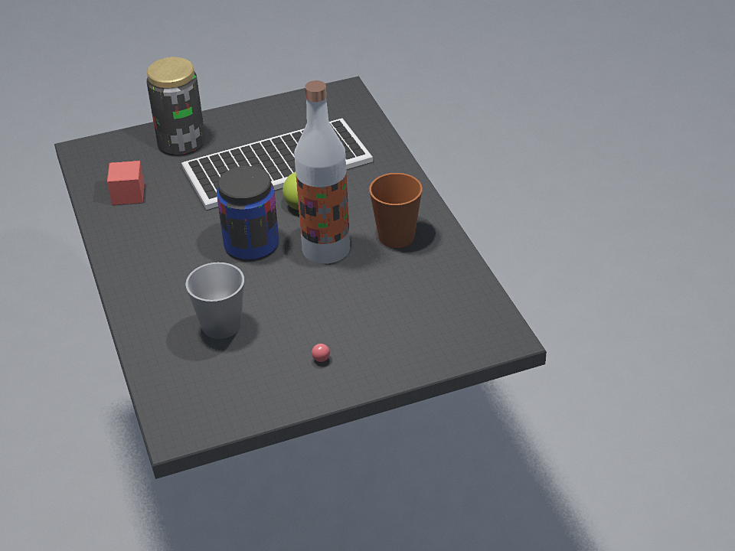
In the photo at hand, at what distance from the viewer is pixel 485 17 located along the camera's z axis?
402.5 cm

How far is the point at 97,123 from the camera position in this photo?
142.82 inches

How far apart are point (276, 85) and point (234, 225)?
1.948m

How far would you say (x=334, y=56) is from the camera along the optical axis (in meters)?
3.873

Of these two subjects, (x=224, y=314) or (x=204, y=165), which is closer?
(x=224, y=314)

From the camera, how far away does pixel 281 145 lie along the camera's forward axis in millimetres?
2124

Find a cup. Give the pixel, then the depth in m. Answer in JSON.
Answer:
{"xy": [214, 287], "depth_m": 1.809}

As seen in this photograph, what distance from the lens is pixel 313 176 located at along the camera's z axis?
1802mm

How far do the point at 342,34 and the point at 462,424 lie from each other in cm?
170.5

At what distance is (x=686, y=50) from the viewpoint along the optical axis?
3838mm

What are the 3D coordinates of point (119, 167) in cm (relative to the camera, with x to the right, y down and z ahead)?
(-41.0, -17.8, 203.1)

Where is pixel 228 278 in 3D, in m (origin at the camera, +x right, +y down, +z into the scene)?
(-0.204, 0.005, 1.799)

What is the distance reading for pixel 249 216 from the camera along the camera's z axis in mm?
1863

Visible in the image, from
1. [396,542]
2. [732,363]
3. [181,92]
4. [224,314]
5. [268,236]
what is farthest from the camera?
[732,363]

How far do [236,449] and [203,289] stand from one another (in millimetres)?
266

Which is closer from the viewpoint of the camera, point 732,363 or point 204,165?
point 204,165

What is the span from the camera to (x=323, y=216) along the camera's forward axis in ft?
6.071

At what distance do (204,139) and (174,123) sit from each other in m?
0.079
